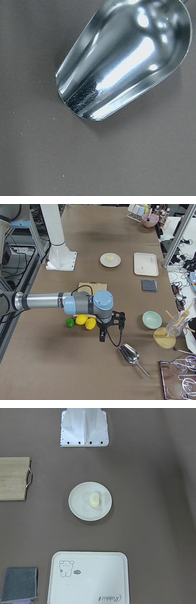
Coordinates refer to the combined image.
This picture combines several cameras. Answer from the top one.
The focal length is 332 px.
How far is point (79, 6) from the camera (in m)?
0.366
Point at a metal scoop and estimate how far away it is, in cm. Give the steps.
Location: (126, 49)
Edges: (107, 0), (179, 65)
Size in the image = sqrt((179 - 107)^2 + (65 - 0)^2) = 97 px
Actual size: about 9.6 cm
Depth = focal length * actual size / size in the image = 332 * 9.6 / 97 = 32.9 cm
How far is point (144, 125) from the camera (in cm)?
36.1
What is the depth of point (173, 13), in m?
0.329
